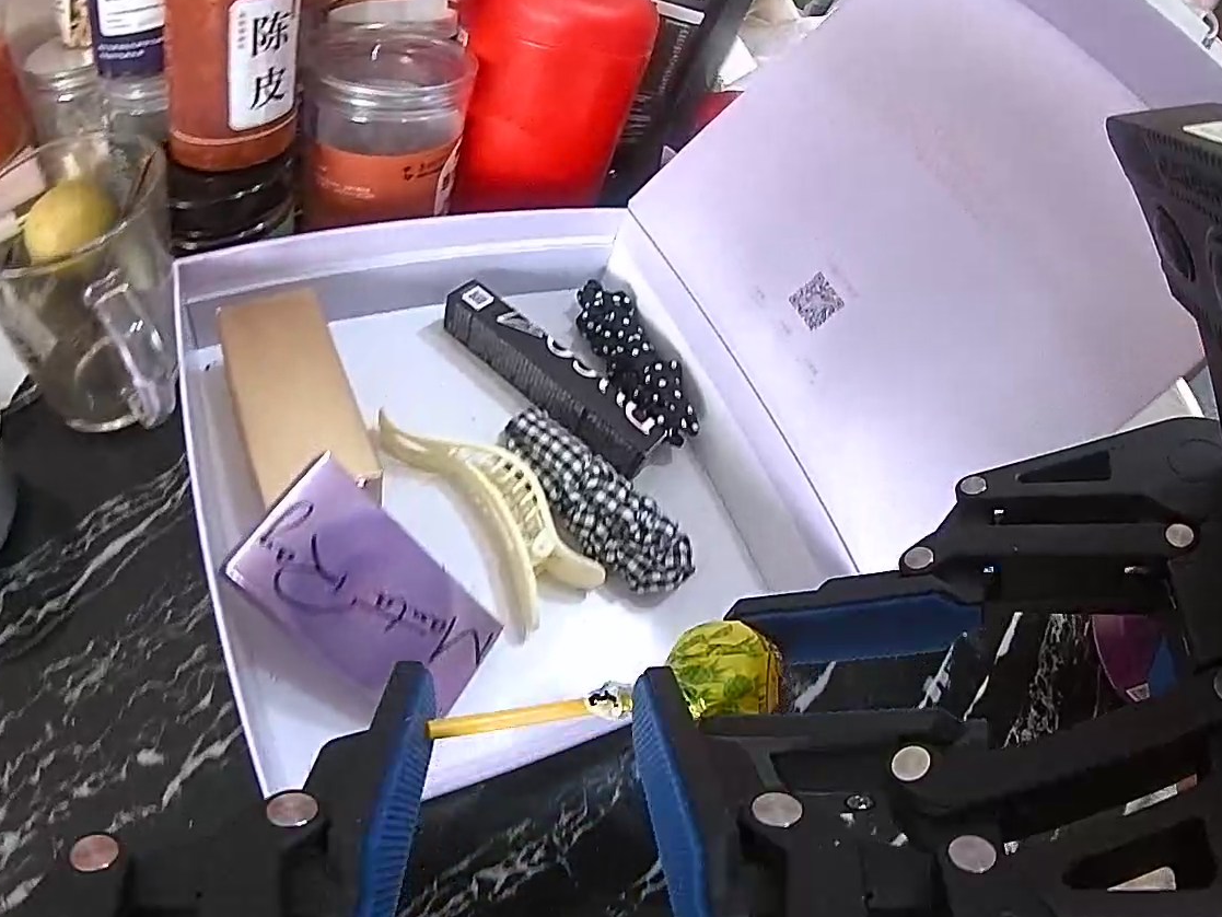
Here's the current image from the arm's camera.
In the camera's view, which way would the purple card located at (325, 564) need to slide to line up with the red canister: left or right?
right
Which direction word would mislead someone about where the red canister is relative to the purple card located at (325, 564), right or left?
left
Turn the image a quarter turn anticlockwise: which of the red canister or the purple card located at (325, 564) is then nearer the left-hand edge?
the red canister
